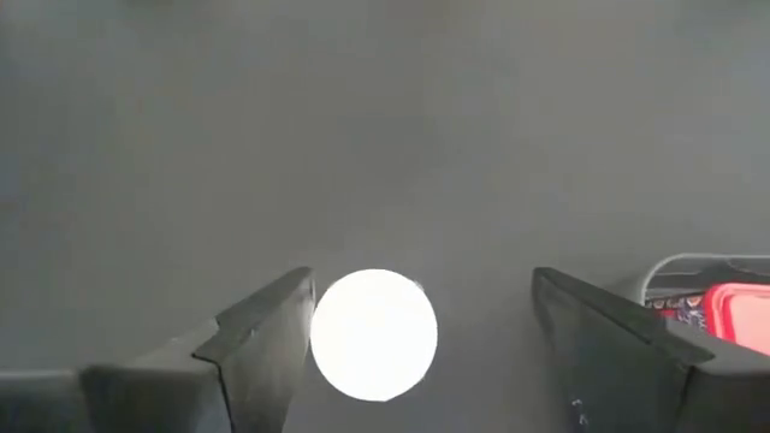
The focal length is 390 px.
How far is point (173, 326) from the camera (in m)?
0.24
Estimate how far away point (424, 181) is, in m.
0.27
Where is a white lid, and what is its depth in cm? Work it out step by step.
Pixel: (374, 333)
Opposite edges: (374, 270), (374, 401)
Size in the image = 401 − 270 = 131 px
Actual size ≈ 4.3 cm
Depth = focal length × actual size / size in the image = 390 × 4.3 / 131 = 12.8 cm
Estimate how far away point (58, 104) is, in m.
0.28
